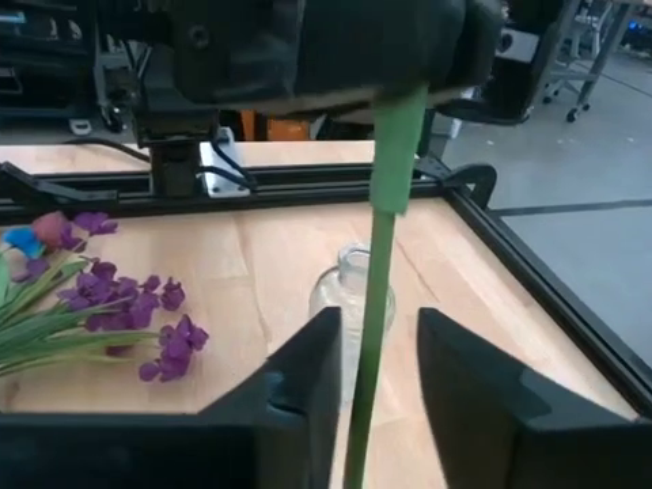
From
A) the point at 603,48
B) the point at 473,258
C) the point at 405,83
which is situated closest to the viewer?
the point at 405,83

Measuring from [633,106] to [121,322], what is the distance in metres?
5.099

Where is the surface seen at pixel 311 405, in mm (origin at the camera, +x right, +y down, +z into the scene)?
(-2, 22, 60)

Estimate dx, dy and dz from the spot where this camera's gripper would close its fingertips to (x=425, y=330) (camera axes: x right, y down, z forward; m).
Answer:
(0.007, 0.000, -0.015)

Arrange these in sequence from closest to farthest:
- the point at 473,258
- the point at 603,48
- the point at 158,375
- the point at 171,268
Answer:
the point at 158,375 → the point at 171,268 → the point at 473,258 → the point at 603,48

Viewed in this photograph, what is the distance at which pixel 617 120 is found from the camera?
3733 millimetres

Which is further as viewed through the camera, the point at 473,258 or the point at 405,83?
the point at 473,258

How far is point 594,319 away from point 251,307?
1.142 feet

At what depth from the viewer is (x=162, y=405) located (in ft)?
1.089

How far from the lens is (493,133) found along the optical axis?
3.138 metres

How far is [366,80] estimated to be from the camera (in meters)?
0.079

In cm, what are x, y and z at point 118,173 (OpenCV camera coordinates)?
(-25.3, -8.7, 54.2)

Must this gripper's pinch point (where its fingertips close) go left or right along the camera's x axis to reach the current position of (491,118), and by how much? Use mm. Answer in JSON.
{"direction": "right", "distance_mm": 52}

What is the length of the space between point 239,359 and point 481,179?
44.6 cm

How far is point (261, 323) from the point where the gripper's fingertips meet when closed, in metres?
0.312

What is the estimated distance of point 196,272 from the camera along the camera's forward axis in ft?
1.476

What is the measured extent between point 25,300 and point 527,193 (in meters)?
2.583

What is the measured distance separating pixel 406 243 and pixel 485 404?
0.473 m

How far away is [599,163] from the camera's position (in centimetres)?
295.3

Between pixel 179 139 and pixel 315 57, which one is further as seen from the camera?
pixel 179 139

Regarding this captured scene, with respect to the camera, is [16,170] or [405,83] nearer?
[405,83]

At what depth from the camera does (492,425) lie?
0.209 ft

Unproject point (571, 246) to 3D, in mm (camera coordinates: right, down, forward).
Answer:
(1206, 10, 2110)

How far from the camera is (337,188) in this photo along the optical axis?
1.923ft

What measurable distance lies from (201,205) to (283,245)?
0.368 feet

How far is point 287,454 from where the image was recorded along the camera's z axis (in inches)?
1.76

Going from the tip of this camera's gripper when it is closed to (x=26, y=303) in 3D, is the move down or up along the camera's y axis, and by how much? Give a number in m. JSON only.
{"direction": "down", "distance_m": 0.031}
